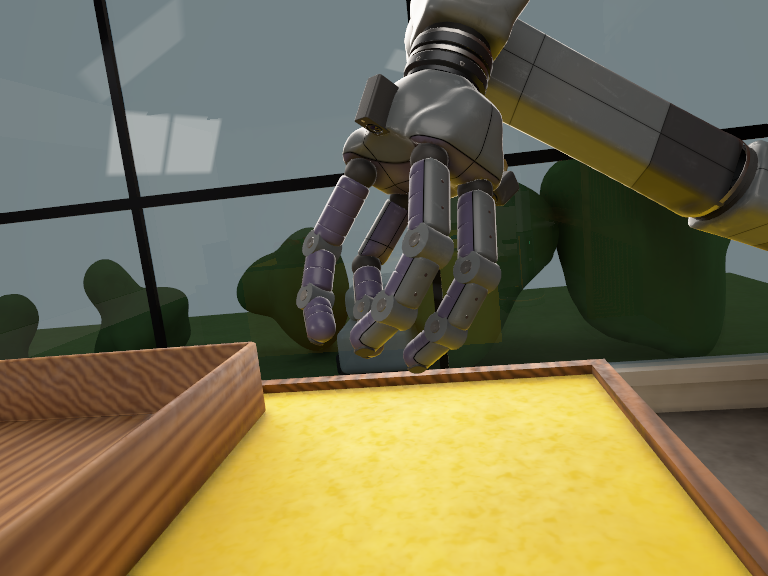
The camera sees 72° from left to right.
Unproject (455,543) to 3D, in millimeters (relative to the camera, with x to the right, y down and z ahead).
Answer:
(123, 438, 907)

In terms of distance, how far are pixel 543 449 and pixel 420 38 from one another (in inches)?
41.18

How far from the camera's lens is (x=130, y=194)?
373.3cm

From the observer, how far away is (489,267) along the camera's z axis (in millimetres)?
317

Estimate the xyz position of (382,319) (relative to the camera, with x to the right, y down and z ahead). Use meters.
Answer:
(-0.001, 0.017, 0.292)

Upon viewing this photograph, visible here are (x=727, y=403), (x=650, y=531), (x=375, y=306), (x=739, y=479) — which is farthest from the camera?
(x=727, y=403)

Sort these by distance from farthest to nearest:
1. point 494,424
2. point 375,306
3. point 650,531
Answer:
1. point 494,424
2. point 650,531
3. point 375,306

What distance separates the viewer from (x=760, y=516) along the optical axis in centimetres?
240.6

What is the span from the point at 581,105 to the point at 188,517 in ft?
3.439

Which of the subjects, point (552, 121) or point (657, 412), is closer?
point (552, 121)

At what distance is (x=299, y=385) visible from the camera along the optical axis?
1746 mm

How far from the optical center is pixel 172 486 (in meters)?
1.073

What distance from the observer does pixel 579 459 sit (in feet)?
3.727

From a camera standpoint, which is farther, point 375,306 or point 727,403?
point 727,403

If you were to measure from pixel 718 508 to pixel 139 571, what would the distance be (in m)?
0.990

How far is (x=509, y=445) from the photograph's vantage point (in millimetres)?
1231

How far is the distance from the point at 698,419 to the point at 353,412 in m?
2.855

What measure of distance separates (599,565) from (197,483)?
82.5cm

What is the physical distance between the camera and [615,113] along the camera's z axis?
1.486 feet

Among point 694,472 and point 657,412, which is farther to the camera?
point 657,412

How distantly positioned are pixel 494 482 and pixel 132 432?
0.710 metres

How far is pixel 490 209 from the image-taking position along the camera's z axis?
33.5 centimetres

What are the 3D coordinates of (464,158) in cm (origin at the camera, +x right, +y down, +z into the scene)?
(4.9, -7.9, 32.2)
